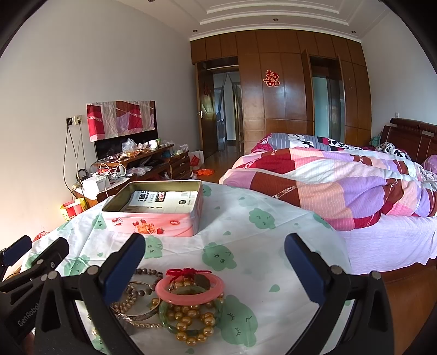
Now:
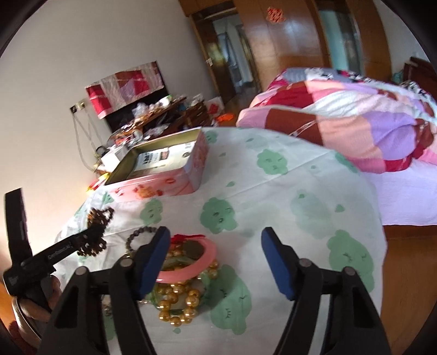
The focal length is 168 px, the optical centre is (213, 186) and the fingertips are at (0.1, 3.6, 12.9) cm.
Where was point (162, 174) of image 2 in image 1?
[167, 215]
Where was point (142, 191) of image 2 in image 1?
[142, 226]
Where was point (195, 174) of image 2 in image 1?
[196, 221]
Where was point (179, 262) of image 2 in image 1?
[192, 290]
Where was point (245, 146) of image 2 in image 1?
[238, 203]
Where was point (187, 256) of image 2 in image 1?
[199, 286]
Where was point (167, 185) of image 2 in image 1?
[170, 226]
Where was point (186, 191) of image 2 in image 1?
[186, 234]
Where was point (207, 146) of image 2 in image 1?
[203, 198]
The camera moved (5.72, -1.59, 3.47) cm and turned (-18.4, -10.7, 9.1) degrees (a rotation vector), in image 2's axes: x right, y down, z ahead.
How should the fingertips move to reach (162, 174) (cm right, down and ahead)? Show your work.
Match in image 1: (167, 215)
Lens distortion: small
Without the rotation = (167, 215) rotated by (18.4, 10.7, -9.1) degrees = (201, 165)
Parallax in x = 201 - 162 = 39 px
Pixels from centre = 201 - 213 = -12 px
Depth = (focal length · move right - pixels from centre · move ahead) / parallax = (168 · 5.72 - (-12) · 3.47) / 39 = (960.96 - (-41.64)) / 39 = 1002.6 / 39 = 25.7 cm
Right of the camera ≈ -8.0 cm
Down from the camera ≈ -1.8 cm
Offset = (right, down, depth) - fingertips = (-8.0, -1.8, 25.7) - (0.1, 3.6, 12.9) = (-8.1, -5.4, 12.8) cm
Is that point where the fingertips would close? no
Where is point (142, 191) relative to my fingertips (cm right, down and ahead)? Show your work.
Match in image 1: (142, 226)
Lens distortion: small
Without the rotation = (142, 226) rotated by (18.4, 10.7, -9.1) degrees = (181, 178)
Parallax in x = 181 - 142 = 39 px
Pixels from centre = 181 - 213 = -32 px
Depth = (focal length · move right - pixels from centre · move ahead) / parallax = (168 · 5.72 - (-32) · 3.47) / 39 = (960.96 - (-111.04)) / 39 = 1072 / 39 = 27.5 cm
Right of the camera ≈ -12.4 cm
Down from the camera ≈ 0.9 cm
Offset = (right, down, depth) - fingertips = (-12.4, 0.9, 27.5) - (0.1, 3.6, 12.9) = (-12.5, -2.7, 14.6) cm
Is that point where the fingertips would close? no
